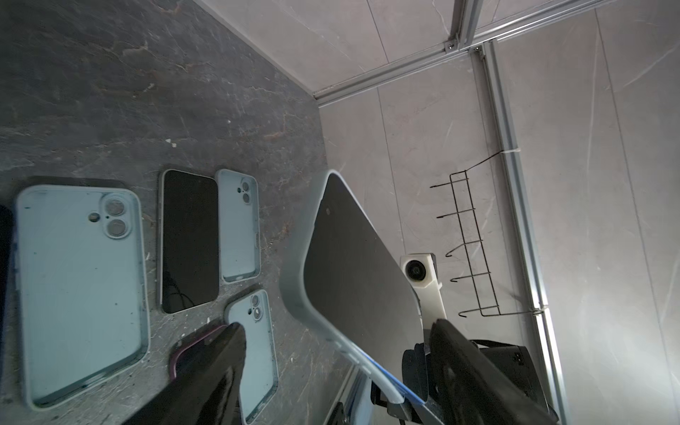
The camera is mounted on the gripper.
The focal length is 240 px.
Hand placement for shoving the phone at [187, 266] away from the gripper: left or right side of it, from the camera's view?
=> right
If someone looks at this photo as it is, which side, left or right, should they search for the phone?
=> left
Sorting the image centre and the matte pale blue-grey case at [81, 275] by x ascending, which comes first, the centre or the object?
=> the object
